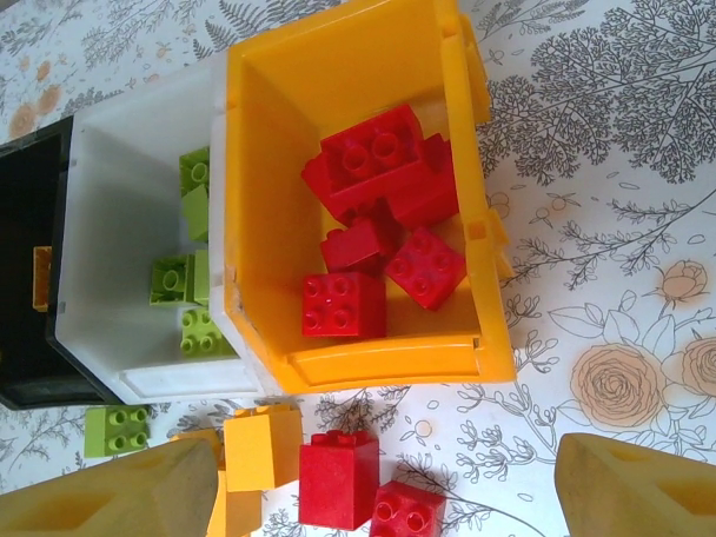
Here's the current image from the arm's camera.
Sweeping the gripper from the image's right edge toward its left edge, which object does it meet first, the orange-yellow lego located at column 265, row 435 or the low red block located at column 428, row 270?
the low red block
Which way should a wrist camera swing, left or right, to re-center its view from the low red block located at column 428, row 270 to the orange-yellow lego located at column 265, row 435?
left
